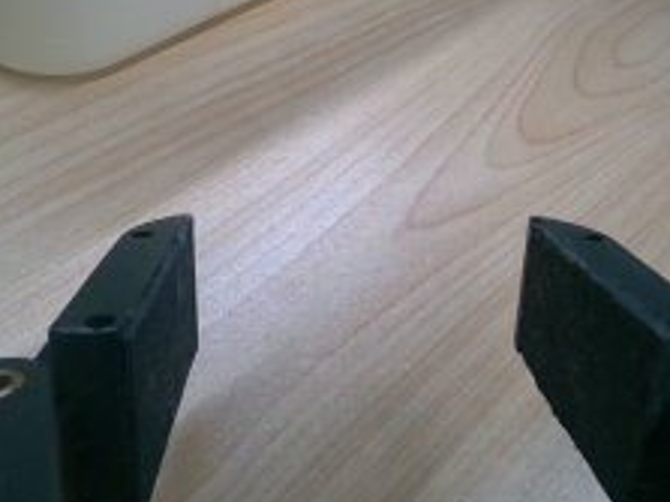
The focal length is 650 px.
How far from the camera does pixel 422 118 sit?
0.17 m

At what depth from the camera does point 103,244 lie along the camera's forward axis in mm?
131

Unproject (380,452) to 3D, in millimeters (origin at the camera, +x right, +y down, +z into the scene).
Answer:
(8, 36, 118)

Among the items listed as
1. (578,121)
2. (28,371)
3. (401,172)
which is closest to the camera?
(28,371)

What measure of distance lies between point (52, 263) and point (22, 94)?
50 mm

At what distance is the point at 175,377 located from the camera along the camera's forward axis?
87 mm

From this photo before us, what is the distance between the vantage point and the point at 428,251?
145mm

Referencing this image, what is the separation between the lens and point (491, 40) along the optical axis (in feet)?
0.63

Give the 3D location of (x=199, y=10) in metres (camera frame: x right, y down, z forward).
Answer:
(-0.035, -0.062, 0.165)

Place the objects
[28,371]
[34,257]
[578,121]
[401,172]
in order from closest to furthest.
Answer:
[28,371] < [34,257] < [401,172] < [578,121]

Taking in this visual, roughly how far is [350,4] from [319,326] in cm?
10.9

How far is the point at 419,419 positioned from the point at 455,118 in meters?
0.08

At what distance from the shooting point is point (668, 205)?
166 mm

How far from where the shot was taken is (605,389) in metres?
0.08

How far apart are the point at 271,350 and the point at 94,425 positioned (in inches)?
2.28

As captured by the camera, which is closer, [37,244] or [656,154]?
[37,244]

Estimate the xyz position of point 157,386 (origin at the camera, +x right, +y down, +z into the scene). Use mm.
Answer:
(-21, 16, 78)

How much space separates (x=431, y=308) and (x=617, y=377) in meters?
0.06

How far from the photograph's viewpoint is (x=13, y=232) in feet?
0.42

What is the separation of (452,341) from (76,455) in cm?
8.2

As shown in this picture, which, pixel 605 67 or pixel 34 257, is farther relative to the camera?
pixel 605 67

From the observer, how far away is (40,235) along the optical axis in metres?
0.13

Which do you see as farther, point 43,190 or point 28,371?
point 43,190
